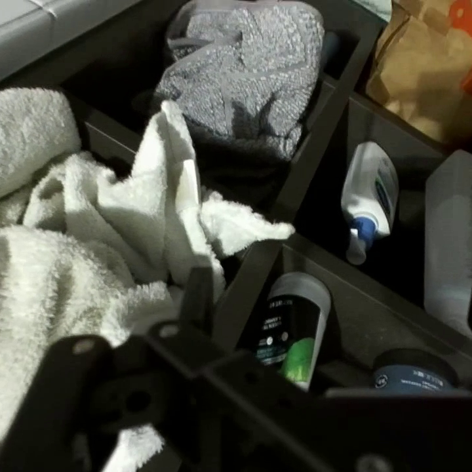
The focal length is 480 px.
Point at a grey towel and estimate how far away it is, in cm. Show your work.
Position in the image: (254, 78)
Edges: (172, 57), (314, 87)
Span in the image = √((314 - 172)² + (87 - 57)²) = 145 px
Actual span ≈ 15.6 cm
Depth = focal length · actual span / span in the image = 480 · 15.6 / 145 = 51.6 cm
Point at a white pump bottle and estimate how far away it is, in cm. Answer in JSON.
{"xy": [372, 184], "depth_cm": 51.9}
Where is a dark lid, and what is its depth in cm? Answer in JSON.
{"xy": [413, 359], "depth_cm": 36.9}
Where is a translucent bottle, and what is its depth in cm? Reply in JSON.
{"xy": [459, 230], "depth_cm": 46.9}
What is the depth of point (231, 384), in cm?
8.9
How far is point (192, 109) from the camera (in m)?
0.49
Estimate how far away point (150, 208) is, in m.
0.32
